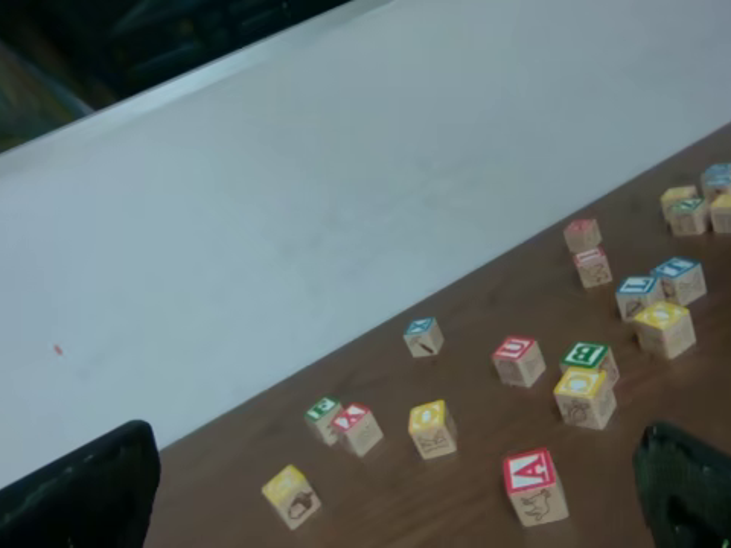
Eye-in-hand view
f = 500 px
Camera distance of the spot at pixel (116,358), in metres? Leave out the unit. 0.582
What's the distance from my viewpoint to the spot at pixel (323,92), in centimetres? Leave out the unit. 58.3
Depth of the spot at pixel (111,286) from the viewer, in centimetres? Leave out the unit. 56.6
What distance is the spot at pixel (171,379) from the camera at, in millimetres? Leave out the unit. 603
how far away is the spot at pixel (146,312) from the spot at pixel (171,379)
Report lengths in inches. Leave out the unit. 3.4
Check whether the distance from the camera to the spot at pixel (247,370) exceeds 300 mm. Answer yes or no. Yes.
